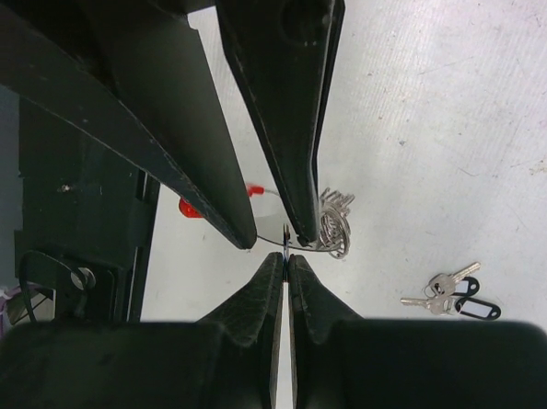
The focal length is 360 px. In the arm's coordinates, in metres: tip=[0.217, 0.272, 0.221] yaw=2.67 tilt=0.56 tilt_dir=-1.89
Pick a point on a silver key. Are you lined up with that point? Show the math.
Silver key: pixel (443, 284)
Going straight down, the gripper lands at: (310, 167)
Offset right in the picture ≈ 0.141 m
Offset up in the picture ≈ -0.118 m
Picture right, in the arm's axes = (cos(yaw), sin(yaw)) = (cos(2.67), sin(2.67)) = (-0.891, 0.454)
Picture up, in the arm's axes = (-sin(yaw), cos(yaw)) = (-0.454, -0.891)
Move = offset right × picture right + offset up × picture up = 0.141 × (-0.891, 0.454) + (-0.118) × (-0.454, -0.891) = (-0.072, 0.169) m
Target = tip + move = (0.217, 0.272) + (-0.072, 0.169) = (0.145, 0.441) m
Length of the move = √((-0.072)² + 0.169²) = 0.184 m
Lined up (within 0.02 m)? 0.184 ≥ 0.02, so no
